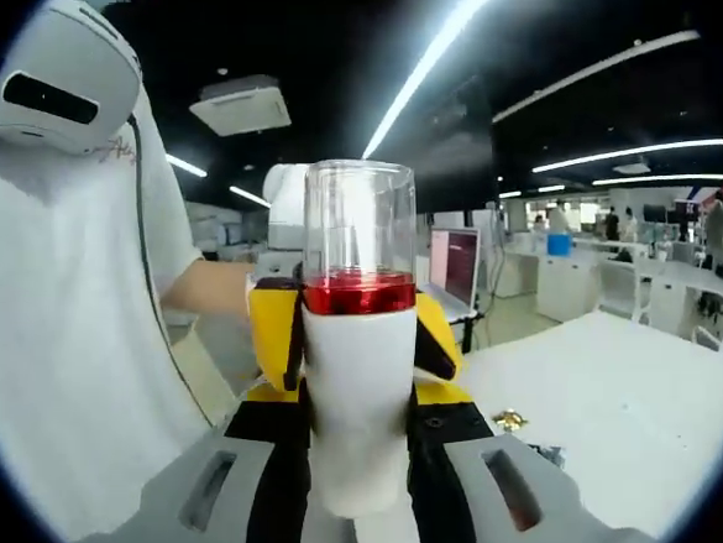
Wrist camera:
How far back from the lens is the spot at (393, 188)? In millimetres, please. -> 76
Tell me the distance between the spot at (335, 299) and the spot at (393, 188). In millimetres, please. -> 37
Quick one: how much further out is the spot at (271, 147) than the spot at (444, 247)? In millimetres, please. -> 2882
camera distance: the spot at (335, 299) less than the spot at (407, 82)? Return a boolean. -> True
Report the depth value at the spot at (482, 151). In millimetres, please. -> 532
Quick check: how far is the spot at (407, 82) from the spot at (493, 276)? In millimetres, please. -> 2916
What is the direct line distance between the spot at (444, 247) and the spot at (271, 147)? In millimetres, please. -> 3897
